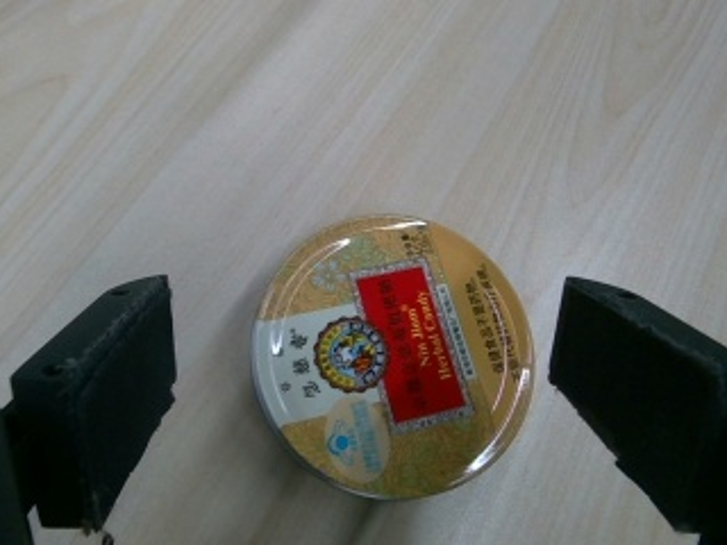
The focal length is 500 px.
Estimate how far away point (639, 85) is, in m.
0.185
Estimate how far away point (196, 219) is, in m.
0.153
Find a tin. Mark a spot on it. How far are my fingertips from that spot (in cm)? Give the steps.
Where the fingertips would meet: pixel (362, 305), depth ~ 11.4 cm
Tin: pixel (394, 350), depth ~ 12.1 cm
Ahead = object depth - fingertip depth = 12.1 - 11.4 = 0.7 cm
Right of the fingertips ~ 0.8 cm
Down from the fingertips ~ 1.2 cm
Straight-line distance = sqrt(ahead**2 + right**2 + down**2) = sqrt(0.7**2 + 0.8**2 + 1.2**2) = 1.6 cm
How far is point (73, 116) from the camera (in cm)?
16.1
